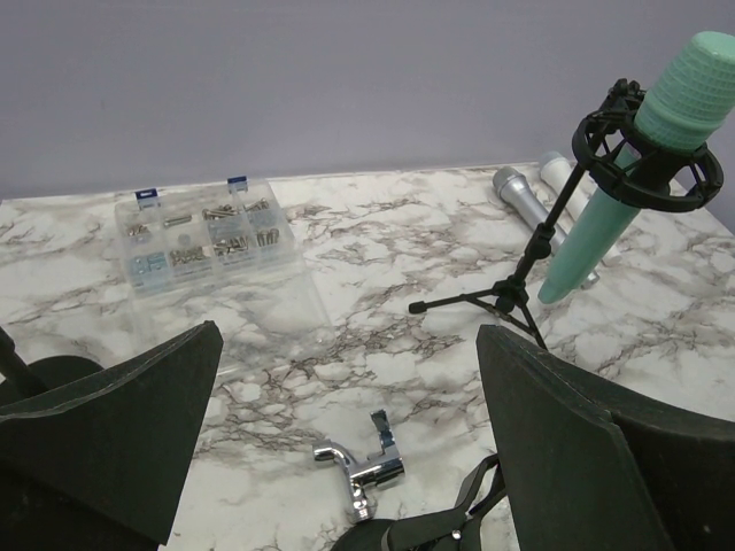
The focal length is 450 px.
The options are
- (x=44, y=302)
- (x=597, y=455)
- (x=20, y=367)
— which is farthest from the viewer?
(x=44, y=302)

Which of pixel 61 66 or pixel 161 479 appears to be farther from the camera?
pixel 61 66

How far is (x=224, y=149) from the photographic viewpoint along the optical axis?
64.6 cm

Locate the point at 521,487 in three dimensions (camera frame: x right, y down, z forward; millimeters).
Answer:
(37, 50, 108)

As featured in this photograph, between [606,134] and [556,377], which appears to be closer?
[556,377]

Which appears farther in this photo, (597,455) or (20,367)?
(20,367)

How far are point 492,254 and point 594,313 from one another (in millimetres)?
158

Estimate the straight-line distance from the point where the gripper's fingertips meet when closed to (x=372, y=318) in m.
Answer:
0.403

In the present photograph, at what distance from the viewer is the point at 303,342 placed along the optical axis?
51.6cm

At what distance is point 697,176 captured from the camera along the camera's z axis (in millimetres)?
263

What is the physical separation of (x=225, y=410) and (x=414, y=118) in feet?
1.629

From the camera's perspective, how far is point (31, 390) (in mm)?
400

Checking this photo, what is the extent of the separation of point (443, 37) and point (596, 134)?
391mm

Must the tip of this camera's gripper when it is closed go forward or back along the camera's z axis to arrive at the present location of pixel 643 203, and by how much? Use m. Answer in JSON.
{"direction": "forward", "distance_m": 0.120}

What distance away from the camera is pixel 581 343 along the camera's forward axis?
1.856 ft

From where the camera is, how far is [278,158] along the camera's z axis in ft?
2.236

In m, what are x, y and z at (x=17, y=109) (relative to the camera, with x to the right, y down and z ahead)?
(-0.422, -0.205, 0.532)

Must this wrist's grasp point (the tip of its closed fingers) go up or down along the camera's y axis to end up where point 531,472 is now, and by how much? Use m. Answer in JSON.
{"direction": "down", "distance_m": 0.025}

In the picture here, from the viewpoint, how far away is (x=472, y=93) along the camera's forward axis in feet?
2.241

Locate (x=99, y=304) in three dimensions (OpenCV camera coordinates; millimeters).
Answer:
(-313, 27, 514)

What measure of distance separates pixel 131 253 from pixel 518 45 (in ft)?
1.973

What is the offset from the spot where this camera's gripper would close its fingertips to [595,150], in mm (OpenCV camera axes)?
(152, -103, 140)

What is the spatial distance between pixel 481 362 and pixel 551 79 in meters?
0.699

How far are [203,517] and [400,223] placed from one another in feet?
1.463

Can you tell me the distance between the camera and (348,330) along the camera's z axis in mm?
536

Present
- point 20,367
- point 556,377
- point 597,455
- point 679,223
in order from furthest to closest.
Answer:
point 679,223 → point 20,367 → point 556,377 → point 597,455

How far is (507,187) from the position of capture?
2.313 ft
